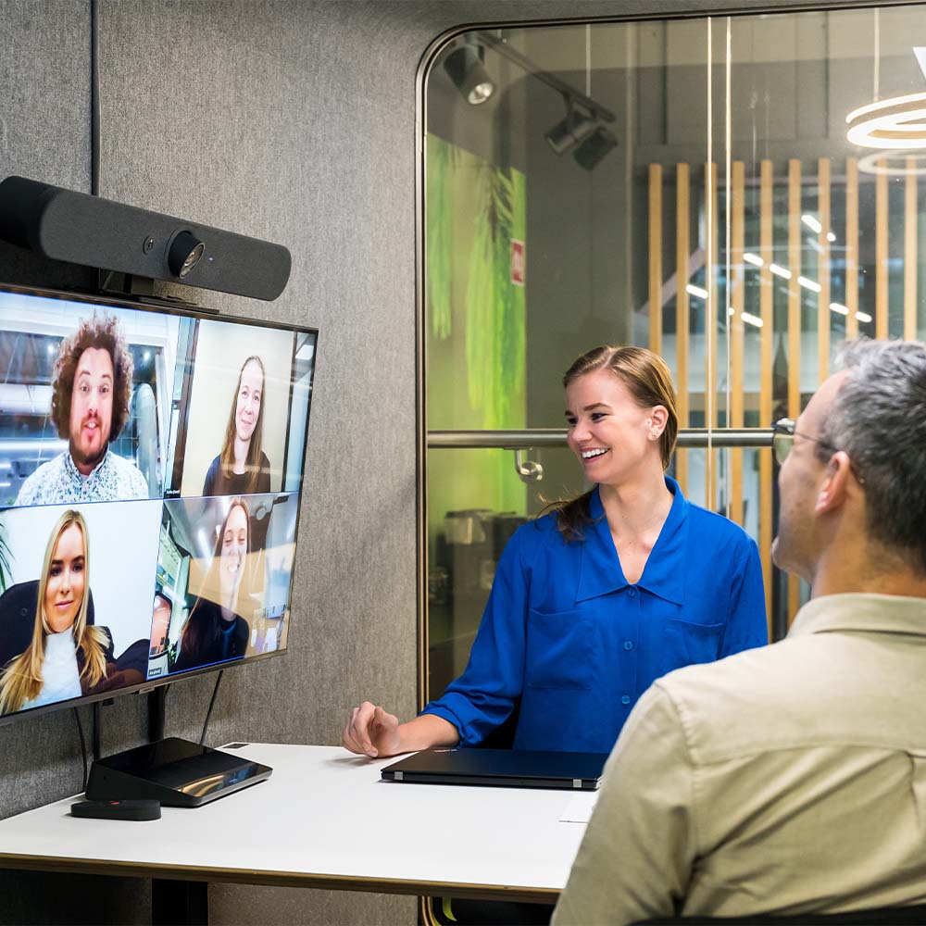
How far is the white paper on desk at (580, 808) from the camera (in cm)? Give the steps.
Endpoints: (560, 820), (596, 793)
True size ≈ 7.2 cm
Apparent size = sqrt((596 - 560)^2 + (820 - 793)^2) = 45 px
Focal length ≈ 1240 px
Distance from the camera = focal length * true size / apparent size = 1240 * 7.2 / 45 = 198.4 cm
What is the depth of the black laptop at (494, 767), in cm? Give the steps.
Endpoints: (383, 768), (601, 777)
True size ≈ 38.3 cm
Apparent size = sqrt((601 - 383)^2 + (777 - 768)^2) = 218 px
Distance from the camera = focal length * true size / apparent size = 1240 * 38.3 / 218 = 217.9 cm
